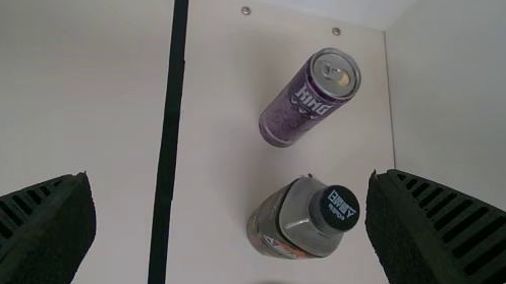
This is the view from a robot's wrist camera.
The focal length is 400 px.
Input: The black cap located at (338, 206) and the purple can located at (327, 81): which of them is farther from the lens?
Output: That would be the purple can.
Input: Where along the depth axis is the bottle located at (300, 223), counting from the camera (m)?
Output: Maybe 0.350 m.
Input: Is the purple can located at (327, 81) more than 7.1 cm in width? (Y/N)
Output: N
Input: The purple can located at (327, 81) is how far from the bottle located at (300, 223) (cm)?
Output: About 13.5 cm apart.
